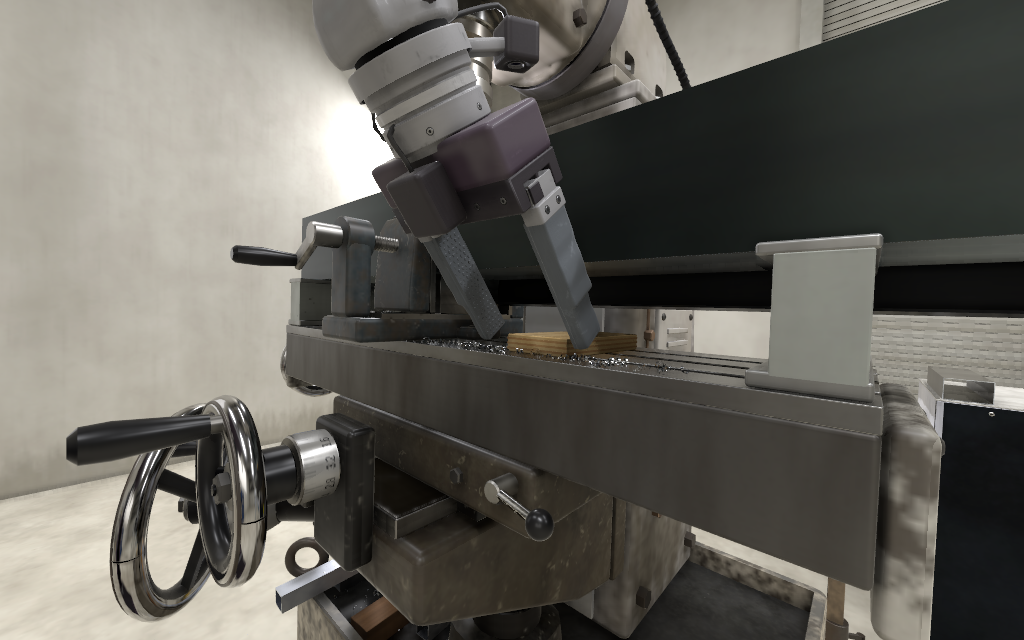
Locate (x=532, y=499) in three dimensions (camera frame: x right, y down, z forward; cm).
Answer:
(1.5, 13.0, 28.6)

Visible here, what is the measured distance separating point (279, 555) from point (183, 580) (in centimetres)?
140.2

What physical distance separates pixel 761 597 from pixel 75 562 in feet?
7.115

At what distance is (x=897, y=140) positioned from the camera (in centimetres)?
18.6

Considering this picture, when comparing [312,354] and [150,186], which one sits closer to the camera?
[312,354]

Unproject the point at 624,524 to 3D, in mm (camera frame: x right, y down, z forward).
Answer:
(155, 282, 545)

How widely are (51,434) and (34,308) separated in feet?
2.035

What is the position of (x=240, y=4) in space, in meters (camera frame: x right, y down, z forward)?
(-1.675, -1.947, 2.436)

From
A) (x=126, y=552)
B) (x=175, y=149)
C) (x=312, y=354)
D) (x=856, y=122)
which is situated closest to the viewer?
(x=856, y=122)

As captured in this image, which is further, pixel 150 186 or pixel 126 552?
pixel 150 186

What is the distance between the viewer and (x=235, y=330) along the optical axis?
2487 mm

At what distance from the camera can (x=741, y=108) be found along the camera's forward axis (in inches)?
9.04

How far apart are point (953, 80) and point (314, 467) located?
0.431m

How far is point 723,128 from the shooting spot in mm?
236

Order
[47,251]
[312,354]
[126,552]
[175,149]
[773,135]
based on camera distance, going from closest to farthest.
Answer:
1. [773,135]
2. [126,552]
3. [312,354]
4. [47,251]
5. [175,149]

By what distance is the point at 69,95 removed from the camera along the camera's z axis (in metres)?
1.937

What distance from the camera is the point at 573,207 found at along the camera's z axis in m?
0.307

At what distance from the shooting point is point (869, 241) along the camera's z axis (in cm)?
16.9

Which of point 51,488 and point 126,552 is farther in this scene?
point 51,488

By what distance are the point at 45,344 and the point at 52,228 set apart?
1.849 ft

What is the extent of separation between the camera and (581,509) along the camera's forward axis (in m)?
0.462

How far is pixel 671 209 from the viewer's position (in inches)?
10.10

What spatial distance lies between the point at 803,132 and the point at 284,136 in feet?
10.395
